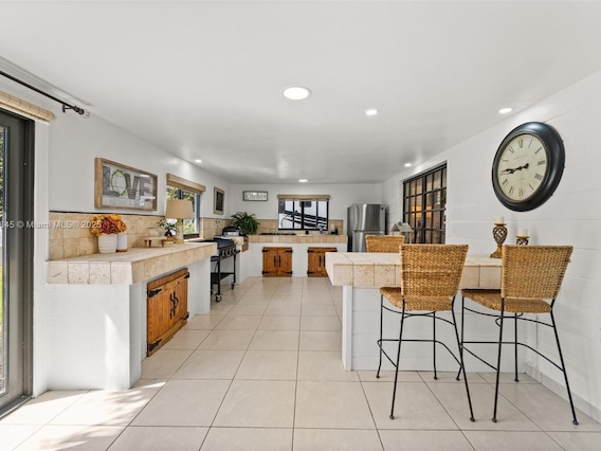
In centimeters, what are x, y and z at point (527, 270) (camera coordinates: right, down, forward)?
(138, 27, 175)

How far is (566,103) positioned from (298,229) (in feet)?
18.6

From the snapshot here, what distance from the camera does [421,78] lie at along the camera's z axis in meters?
1.89

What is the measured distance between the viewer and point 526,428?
1.74m

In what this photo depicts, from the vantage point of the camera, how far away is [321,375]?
2.34m

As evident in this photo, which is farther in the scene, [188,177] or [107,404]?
[188,177]

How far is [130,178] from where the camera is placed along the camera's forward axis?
3.09 meters

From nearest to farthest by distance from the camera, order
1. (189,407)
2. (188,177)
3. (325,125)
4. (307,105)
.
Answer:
(189,407), (307,105), (325,125), (188,177)

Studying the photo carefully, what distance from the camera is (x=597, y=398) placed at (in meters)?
1.79

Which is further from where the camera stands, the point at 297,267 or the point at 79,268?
the point at 297,267

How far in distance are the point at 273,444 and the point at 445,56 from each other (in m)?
2.38

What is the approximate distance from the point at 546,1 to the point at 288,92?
144 centimetres

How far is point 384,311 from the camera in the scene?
2439mm

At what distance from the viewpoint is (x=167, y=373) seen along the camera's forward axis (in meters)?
2.38

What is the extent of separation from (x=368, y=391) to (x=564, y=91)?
2.55 m

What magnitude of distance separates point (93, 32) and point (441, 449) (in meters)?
2.83

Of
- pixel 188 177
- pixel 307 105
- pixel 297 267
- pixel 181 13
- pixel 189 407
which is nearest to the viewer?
pixel 181 13

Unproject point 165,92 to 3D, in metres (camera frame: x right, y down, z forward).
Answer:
(-0.98, -0.97, 2.14)

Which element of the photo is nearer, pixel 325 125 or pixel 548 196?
pixel 548 196

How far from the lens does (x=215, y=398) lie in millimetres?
2041

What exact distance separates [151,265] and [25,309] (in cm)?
82

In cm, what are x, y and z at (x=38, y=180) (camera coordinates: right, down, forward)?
(-185, -32, 209)

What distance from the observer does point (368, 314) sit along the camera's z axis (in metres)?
2.45
